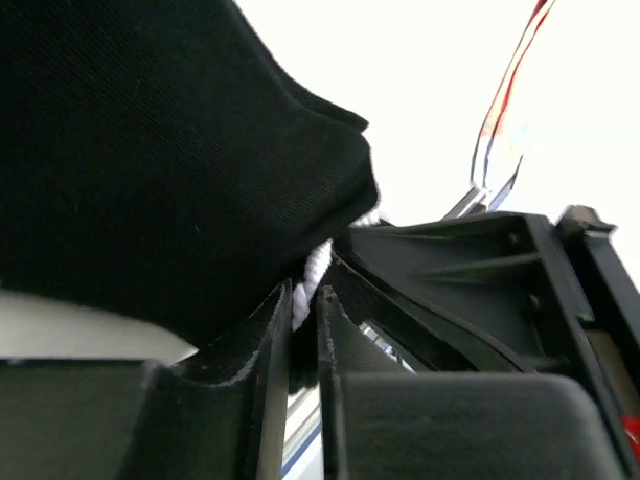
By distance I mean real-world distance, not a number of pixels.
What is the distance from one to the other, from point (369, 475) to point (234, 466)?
1.80 inches

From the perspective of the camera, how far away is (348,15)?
144mm

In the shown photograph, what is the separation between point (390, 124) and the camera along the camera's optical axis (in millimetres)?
204

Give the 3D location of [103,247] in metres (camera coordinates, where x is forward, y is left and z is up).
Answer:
(0.097, 0.051, -0.002)

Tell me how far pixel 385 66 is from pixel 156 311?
0.137m

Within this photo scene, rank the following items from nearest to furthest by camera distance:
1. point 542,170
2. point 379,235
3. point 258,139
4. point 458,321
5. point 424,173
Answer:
point 258,139, point 458,321, point 379,235, point 424,173, point 542,170

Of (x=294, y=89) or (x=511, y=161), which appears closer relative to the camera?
(x=294, y=89)

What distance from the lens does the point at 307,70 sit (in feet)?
0.448

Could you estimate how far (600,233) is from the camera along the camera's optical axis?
0.150m

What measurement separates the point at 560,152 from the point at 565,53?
12.2 cm

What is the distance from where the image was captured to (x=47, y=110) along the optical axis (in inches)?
3.11

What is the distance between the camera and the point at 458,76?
10.24 inches

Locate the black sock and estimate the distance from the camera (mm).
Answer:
(147, 149), 95 mm

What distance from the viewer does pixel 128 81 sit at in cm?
8.5

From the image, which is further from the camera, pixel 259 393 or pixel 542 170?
pixel 542 170

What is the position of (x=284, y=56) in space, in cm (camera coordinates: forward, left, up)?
(12.5, 1.1, 5.6)

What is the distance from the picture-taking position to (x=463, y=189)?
378 mm

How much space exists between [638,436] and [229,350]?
0.117m
